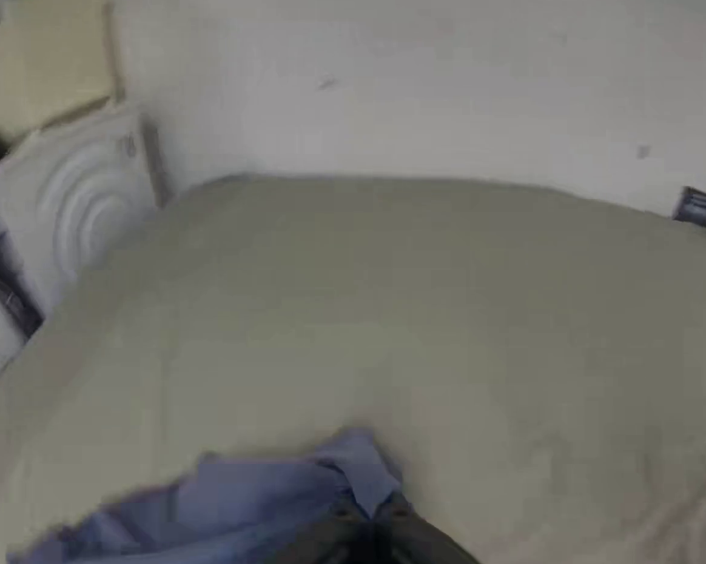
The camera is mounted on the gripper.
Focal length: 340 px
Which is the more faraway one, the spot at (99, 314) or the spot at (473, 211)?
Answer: spot at (473, 211)
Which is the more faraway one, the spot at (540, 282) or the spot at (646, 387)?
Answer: spot at (540, 282)
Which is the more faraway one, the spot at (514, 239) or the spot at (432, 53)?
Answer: spot at (432, 53)
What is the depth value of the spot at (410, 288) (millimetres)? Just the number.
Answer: 549
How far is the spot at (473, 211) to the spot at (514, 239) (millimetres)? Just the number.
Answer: 165
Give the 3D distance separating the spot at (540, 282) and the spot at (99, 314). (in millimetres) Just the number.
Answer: 848
